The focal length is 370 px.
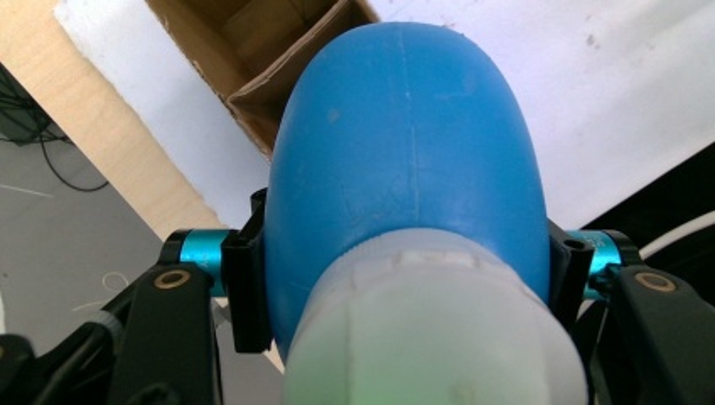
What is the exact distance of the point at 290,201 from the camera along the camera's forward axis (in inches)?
3.54

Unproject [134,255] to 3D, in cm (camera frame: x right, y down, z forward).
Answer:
(-73.6, 17.4, 119.7)

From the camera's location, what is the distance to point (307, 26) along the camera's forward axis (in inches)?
13.90

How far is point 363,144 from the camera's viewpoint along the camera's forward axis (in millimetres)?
87

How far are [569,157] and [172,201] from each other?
1.429 ft

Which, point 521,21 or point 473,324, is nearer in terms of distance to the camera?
point 473,324

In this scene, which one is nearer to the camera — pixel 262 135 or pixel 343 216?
pixel 343 216

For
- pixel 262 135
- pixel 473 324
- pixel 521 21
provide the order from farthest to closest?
1. pixel 521 21
2. pixel 262 135
3. pixel 473 324

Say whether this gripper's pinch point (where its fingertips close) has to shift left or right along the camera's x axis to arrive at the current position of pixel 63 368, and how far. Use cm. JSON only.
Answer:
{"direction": "left", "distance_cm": 6.5}

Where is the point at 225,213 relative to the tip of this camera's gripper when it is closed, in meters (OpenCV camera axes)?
(-0.159, 0.005, 0.299)

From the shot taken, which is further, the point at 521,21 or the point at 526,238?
the point at 521,21

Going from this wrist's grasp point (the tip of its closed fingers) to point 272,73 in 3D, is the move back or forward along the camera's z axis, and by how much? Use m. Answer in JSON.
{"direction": "forward", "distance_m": 0.097}

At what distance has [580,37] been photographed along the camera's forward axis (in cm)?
35.3

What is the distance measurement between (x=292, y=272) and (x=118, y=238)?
1.341 meters

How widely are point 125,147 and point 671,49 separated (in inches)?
22.64

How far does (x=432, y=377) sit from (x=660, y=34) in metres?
0.453

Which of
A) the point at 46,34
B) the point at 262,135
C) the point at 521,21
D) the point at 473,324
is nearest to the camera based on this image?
the point at 473,324

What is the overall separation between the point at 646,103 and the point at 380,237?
0.421m

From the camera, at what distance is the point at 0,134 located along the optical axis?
110.9 cm

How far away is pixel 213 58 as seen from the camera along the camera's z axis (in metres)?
0.254

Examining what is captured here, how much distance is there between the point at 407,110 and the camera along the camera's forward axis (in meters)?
0.090

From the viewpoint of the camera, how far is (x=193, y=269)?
0.085 metres

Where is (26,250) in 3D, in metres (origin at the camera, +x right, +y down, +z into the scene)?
(-1.097, 0.158, 1.202)

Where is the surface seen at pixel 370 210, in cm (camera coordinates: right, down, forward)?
(0.3, 0.2, 8.2)

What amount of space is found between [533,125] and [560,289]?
0.324 metres

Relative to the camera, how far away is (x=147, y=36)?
0.369 meters

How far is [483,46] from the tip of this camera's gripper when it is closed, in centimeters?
31.1
